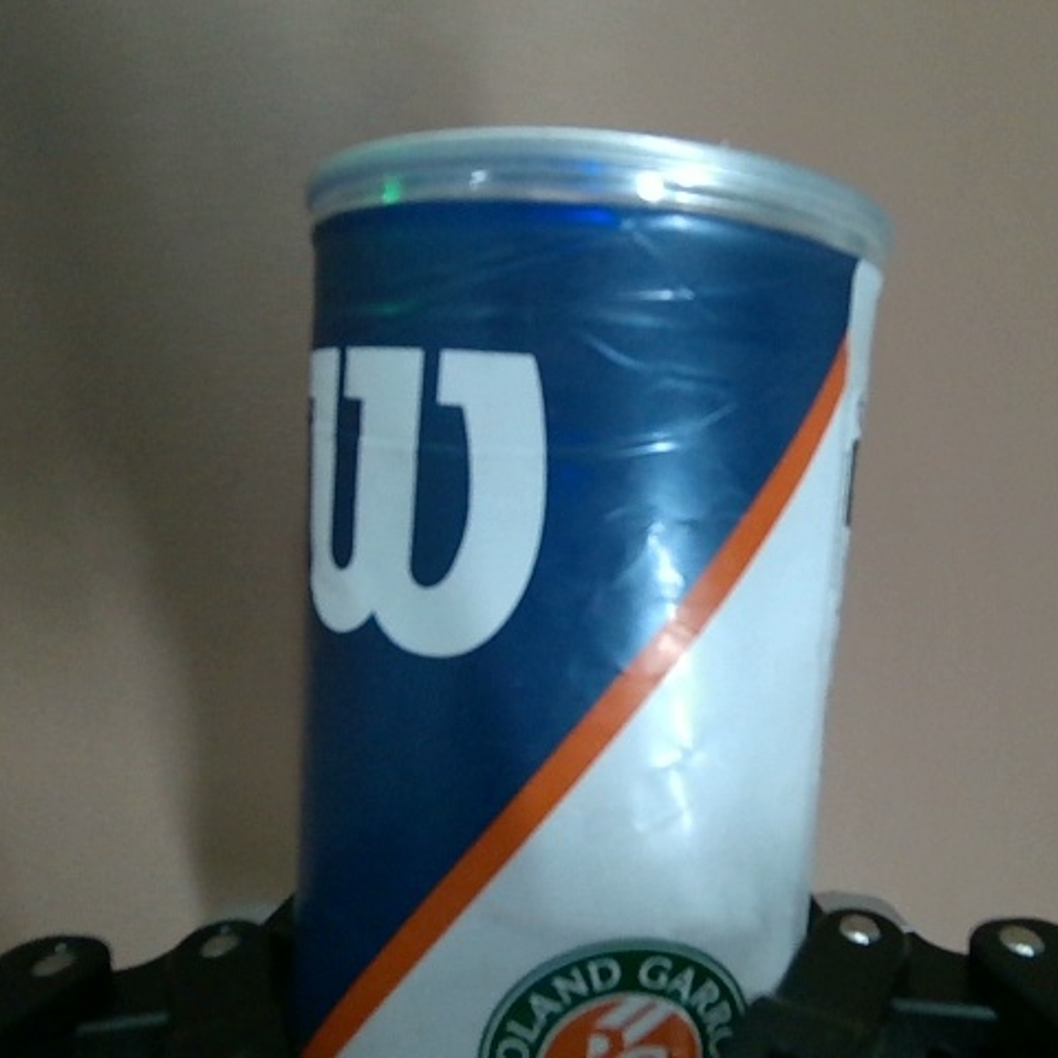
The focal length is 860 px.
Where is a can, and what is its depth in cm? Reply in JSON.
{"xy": [591, 380], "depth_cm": 9.1}
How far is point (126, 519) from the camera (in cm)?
21.4
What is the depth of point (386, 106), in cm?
22.4
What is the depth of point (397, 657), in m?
0.10
